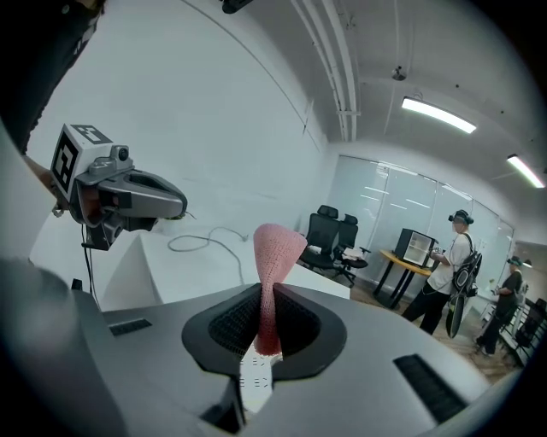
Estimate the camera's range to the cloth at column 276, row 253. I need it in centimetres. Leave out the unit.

11.2

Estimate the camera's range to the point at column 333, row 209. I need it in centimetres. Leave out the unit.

205.9

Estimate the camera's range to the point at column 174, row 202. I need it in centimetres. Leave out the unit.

12.9

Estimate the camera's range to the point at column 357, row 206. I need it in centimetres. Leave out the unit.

240.5

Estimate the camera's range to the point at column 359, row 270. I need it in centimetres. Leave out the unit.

237.5

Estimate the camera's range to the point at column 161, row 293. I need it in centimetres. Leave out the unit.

26.4

